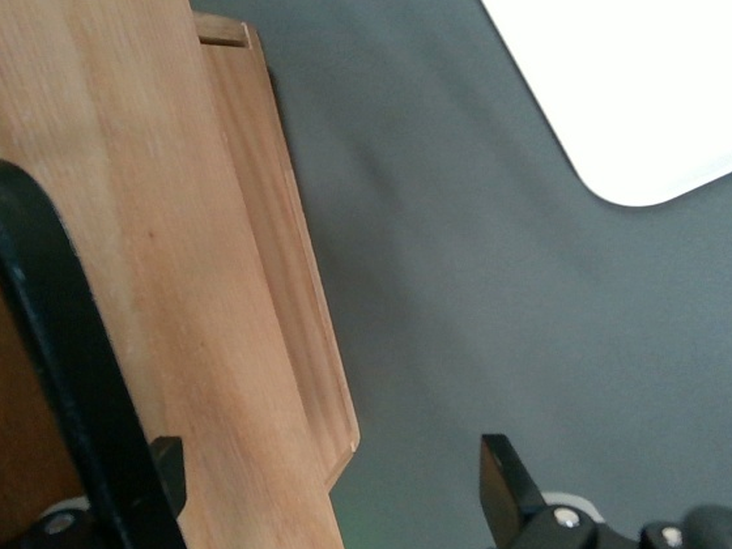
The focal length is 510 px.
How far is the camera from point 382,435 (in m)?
0.43

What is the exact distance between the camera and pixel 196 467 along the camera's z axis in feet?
0.53

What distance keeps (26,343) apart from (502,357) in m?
0.32

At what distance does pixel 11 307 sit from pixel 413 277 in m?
0.30

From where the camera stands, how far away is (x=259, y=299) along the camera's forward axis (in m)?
0.20

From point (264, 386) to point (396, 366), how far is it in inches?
8.37

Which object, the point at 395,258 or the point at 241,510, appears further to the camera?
the point at 395,258

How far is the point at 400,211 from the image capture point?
35.3 centimetres

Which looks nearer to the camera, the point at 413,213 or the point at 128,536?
the point at 128,536

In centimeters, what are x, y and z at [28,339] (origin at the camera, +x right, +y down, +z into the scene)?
(-5.7, 1.1, 8.3)

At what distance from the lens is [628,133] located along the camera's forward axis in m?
0.28

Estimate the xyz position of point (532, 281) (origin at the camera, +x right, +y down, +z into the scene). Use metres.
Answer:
(0.109, 0.005, 0.331)

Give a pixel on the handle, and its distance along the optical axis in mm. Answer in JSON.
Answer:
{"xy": [58, 335], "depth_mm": 86}

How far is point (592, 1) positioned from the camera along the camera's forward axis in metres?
0.27

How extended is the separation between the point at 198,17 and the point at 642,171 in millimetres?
275

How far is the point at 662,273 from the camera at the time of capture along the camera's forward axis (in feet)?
0.98

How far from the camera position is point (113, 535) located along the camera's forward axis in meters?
0.09

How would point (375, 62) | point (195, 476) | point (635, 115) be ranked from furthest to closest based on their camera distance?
point (375, 62), point (635, 115), point (195, 476)
